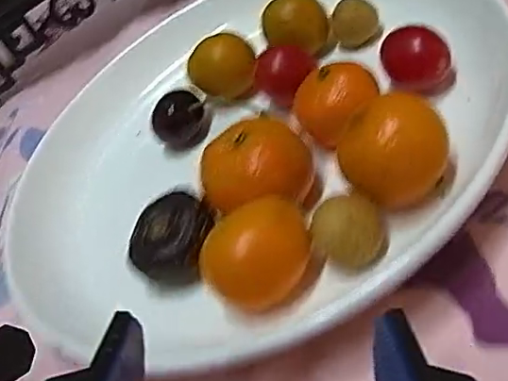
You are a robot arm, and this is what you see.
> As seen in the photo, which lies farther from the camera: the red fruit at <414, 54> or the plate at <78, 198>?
the plate
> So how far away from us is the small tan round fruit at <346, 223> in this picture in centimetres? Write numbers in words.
nineteen centimetres
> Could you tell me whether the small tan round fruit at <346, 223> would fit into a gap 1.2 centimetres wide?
no
